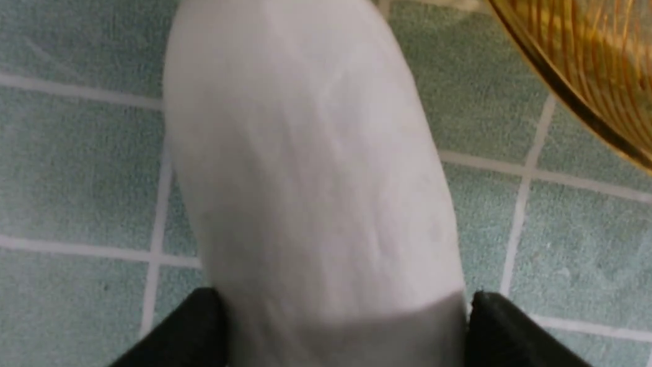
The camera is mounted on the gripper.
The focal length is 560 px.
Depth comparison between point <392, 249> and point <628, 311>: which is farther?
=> Point <628, 311>.
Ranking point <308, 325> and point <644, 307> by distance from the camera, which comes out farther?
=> Point <644, 307>.
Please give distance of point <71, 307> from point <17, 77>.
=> Roughly 5.8 centimeters.
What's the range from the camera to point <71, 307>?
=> Roughly 14.5 centimeters.
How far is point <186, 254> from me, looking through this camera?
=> Roughly 14.4 centimeters.
